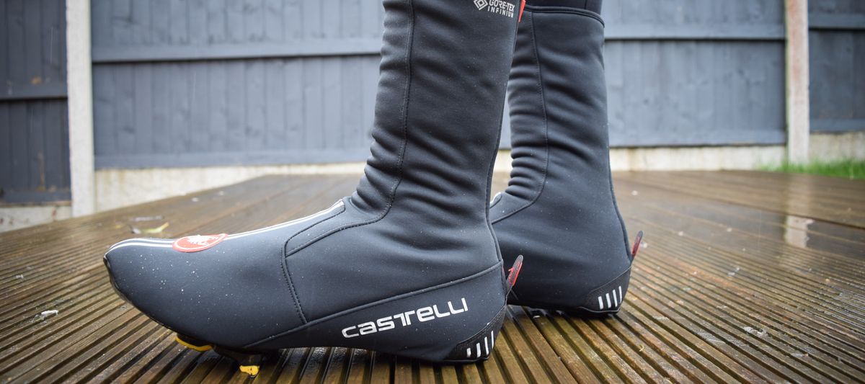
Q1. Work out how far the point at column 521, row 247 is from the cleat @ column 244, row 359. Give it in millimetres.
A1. 254 mm

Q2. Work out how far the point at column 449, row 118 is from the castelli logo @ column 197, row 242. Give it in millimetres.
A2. 215 mm

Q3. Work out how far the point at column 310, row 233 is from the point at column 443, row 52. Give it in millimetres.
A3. 168 mm

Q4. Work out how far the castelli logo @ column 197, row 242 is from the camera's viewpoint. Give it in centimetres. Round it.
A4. 53 cm

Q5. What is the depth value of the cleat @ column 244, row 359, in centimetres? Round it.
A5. 50 cm

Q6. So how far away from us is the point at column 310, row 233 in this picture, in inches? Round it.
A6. 20 in

